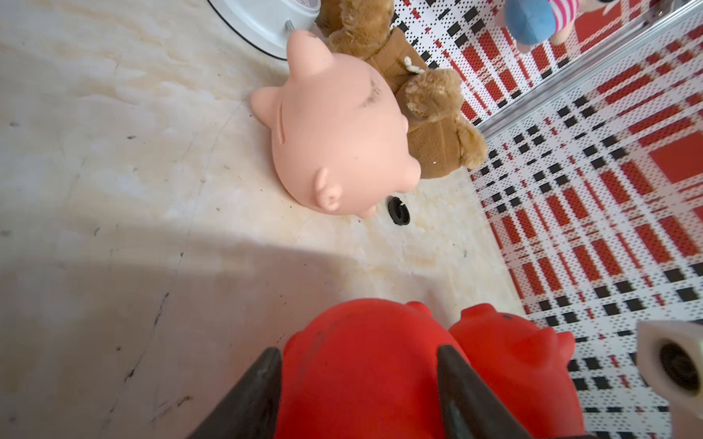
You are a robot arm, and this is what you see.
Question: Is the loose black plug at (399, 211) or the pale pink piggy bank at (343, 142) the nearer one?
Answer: the pale pink piggy bank

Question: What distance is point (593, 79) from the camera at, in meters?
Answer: 0.579 m

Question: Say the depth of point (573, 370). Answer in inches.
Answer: 20.9 in

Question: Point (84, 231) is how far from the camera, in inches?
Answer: 4.9 in

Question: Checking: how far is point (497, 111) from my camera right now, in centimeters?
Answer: 68.8 cm

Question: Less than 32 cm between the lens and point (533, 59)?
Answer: nope

